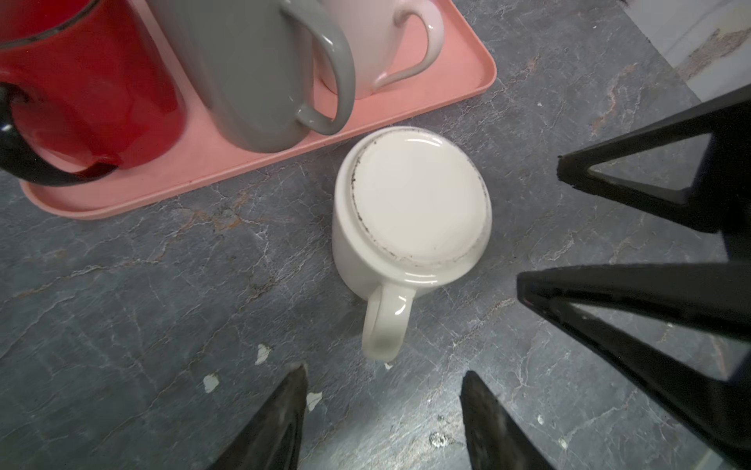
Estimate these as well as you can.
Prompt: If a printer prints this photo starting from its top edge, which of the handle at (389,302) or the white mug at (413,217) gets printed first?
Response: the white mug

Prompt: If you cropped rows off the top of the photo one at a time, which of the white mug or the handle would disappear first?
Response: the white mug

